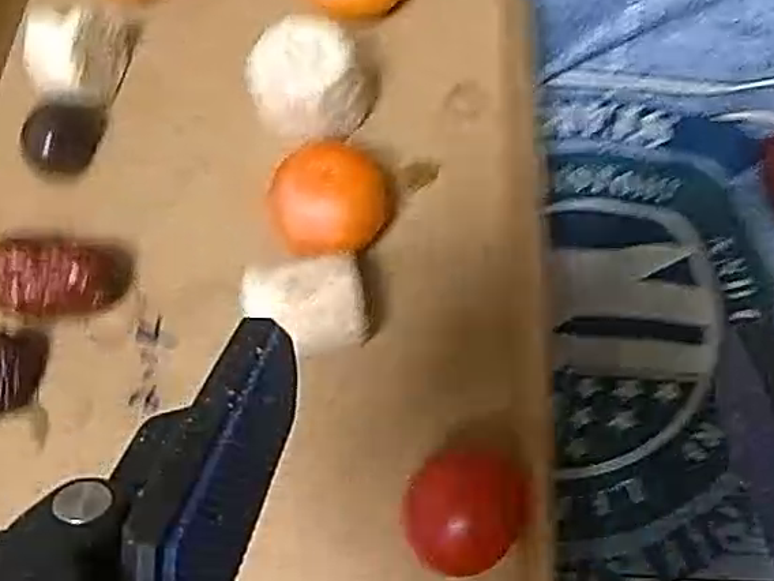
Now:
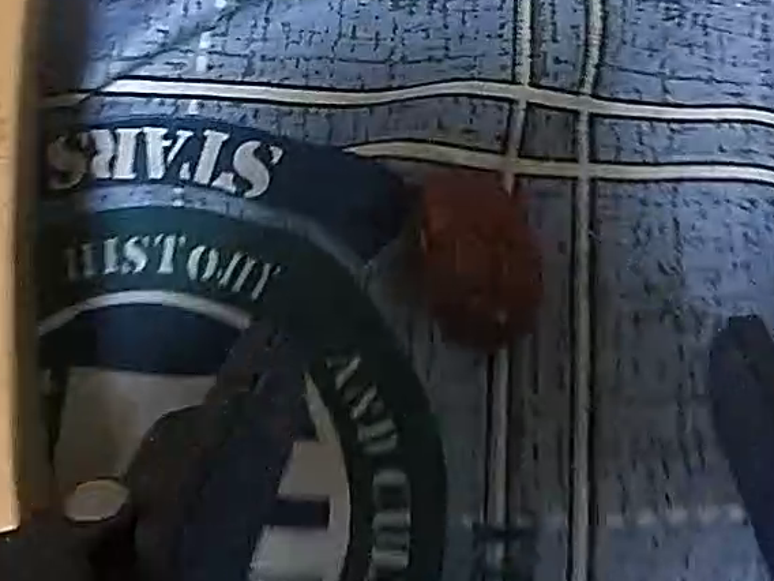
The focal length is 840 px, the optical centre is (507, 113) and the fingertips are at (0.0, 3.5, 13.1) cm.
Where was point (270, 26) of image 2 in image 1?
[660, 44]
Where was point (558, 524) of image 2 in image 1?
out of view
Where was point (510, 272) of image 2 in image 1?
out of view
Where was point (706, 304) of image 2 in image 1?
out of view
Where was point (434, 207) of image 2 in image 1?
[771, 151]
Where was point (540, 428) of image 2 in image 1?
out of view
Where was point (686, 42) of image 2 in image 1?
out of view
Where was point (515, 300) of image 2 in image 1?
out of view
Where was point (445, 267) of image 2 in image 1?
out of view
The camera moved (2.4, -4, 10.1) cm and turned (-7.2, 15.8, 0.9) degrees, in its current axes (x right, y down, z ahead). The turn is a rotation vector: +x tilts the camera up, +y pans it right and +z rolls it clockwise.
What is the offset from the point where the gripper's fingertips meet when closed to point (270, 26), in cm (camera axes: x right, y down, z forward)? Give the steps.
In image 1: (660, 44)
Lens distortion: small
Without the rotation = (660, 44) rotated by (7.2, -15.8, -0.9) degrees = (425, -64)
Disparity in x = 425 - 270 = 155 px
Pixels from centre = 425 - 507 = -82 px
Depth = (focal length * move right - pixels from centre * move ahead) / disparity = (840 * 2.4 - (-82) * 10.1) / 155 = (2016 - (-828.2)) / 155 = 2844.2 / 155 = 18.3 cm
Right of the camera ≈ -5.4 cm
Down from the camera ≈ -2.0 cm
Offset = (right, down, depth) - fingertips = (-5.4, -2.0, 18.3) - (0.0, 3.5, 13.1) = (-5.4, -5.5, 5.2) cm
Is that point where the fingertips would close? no
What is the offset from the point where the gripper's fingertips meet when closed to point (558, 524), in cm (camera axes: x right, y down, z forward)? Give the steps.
In image 1: out of view, so can't triangulate
Depth ≈ 14.2 cm
Right of the camera ≈ 0.9 cm
Down from the camera ≈ 7.6 cm
Offset = (right, down, depth) - fingertips = (0.9, 7.6, 14.2) - (0.0, 3.5, 13.1) = (0.9, 4.1, 1.1) cm
Is that point where the fingertips would close? no
